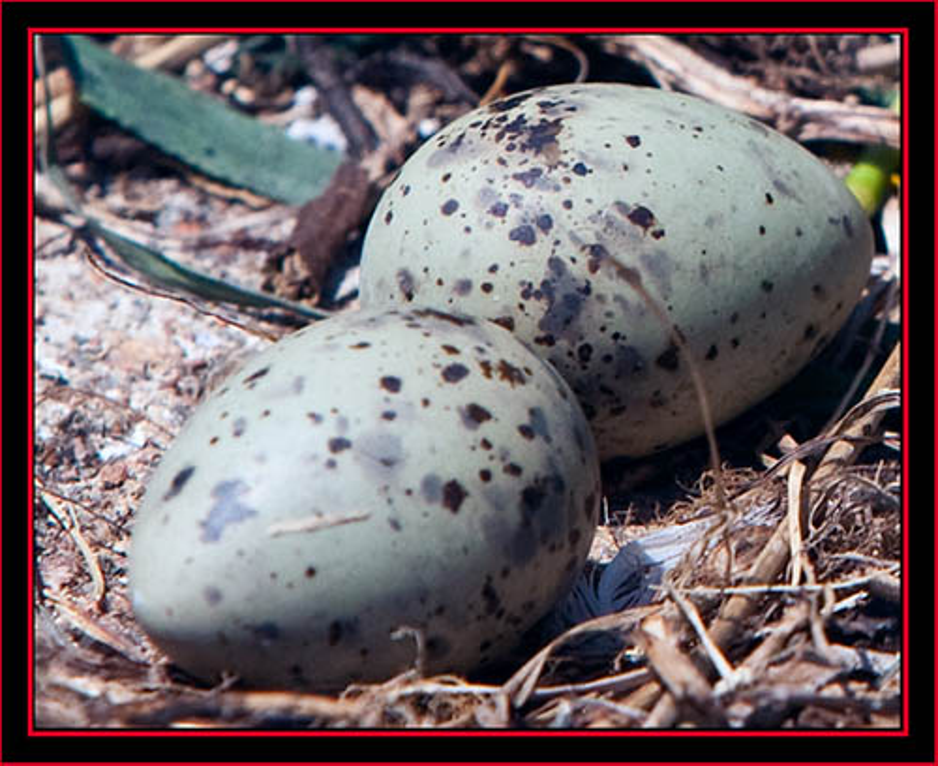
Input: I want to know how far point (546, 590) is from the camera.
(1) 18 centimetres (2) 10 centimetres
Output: 1
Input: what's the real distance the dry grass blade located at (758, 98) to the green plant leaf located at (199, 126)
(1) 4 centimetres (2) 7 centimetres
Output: 2
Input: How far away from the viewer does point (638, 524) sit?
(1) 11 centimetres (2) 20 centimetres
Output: 2
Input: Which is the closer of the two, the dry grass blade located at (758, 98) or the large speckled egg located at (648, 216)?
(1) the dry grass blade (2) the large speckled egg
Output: 2
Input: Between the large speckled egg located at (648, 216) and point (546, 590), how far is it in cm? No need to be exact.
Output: 4 centimetres
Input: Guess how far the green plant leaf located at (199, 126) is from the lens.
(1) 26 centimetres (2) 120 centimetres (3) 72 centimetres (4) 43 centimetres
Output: 1
